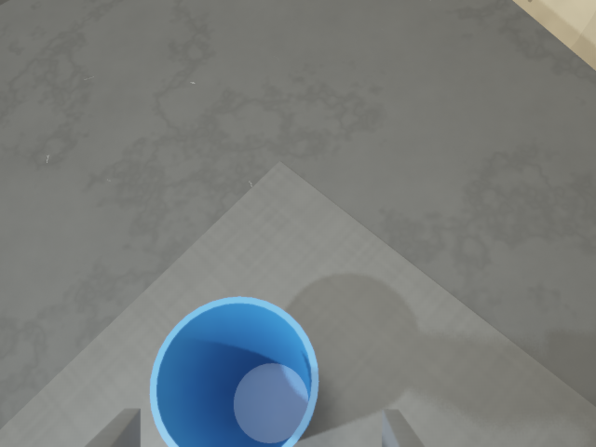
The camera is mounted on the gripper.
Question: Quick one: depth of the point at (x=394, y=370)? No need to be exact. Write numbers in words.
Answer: thirty-two centimetres

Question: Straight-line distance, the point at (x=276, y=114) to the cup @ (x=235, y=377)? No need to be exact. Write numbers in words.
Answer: twenty-one centimetres

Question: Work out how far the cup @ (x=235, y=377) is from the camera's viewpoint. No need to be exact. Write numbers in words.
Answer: thirty-two centimetres

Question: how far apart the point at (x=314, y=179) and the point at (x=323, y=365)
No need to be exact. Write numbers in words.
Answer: fourteen centimetres

